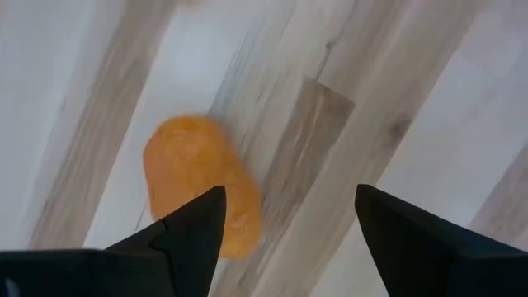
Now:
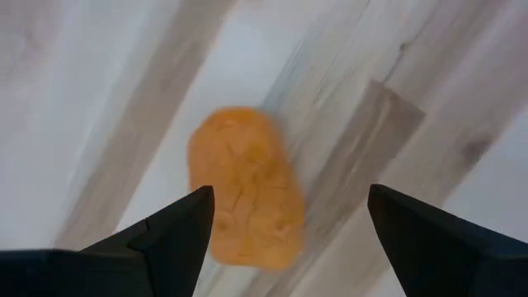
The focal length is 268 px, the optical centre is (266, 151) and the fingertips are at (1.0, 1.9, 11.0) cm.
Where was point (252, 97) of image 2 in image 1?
[199, 104]
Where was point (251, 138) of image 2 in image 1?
[200, 143]
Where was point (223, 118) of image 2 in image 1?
[174, 128]
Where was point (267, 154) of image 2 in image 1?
[216, 156]
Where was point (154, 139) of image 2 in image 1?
[110, 151]
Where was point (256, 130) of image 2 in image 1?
[205, 136]
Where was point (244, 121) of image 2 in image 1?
[193, 129]
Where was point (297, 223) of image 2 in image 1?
[254, 213]
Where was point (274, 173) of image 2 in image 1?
[224, 172]
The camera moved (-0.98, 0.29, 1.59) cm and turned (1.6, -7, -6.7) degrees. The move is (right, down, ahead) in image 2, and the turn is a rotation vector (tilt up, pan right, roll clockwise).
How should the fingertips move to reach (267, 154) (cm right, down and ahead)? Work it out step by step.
Match in image 1: (216, 156)
Lens distortion: small
Without the rotation = (216, 156) rotated by (-1.6, 7, 6.7) degrees = (249, 159)
Shift in x = 249 − 267 = -18 px
Pixels from centre = 249 − 266 = -17 px
Depth = (focal length × move right − pixels from centre × move ahead) / shift = (268 × (-0.98) − (-17) × 1.59) / (-18) = (-262.64 − (-27.03)) / (-18) = -235.61 / (-18) = 13.1 cm
Right of the camera = (x − centre x) × depth / focal length = (267 − 266) × 13.1 / 268 = 0.0 cm
Down from the camera = (y − centre y) × depth / focal length = (154 − 151) × 13.1 / 268 = 0.1 cm
Offset = (right, down, depth) − fingertips = (0.0, 0.1, 13.1) − (1.0, 1.9, 11.0) = (-1.0, -1.8, 2.1) cm
Between the fingers? no
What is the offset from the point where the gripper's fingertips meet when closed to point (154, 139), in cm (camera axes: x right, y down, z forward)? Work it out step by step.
Match in image 1: (110, 151)
Lens distortion: small
Without the rotation = (110, 151) rotated by (-1.6, 7, 6.7) degrees = (152, 143)
Shift in y = 143 − 139 = 4 px, too small to triangulate
Depth ≈ 17.7 cm
Right of the camera = (x − centre x) × depth / focal length = (154 − 266) × 17.7 / 268 = -7.4 cm
Down from the camera = (y − centre y) × depth / focal length = (139 − 151) × 17.7 / 268 = -0.8 cm
Offset = (right, down, depth) − fingertips = (-7.4, -0.8, 17.7) − (1.0, 1.9, 11.0) = (-8.4, -2.7, 6.7) cm
Between the fingers? no
